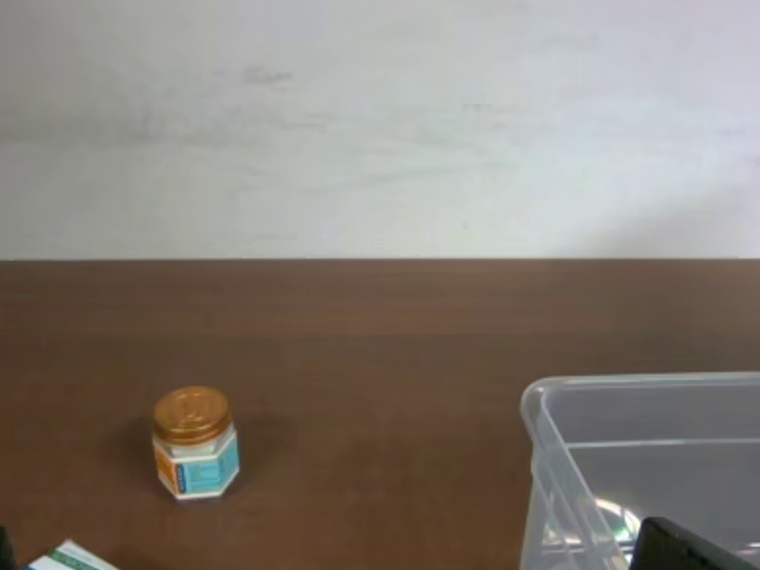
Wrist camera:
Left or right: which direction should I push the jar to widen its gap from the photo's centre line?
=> left
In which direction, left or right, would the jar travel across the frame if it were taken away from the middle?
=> left
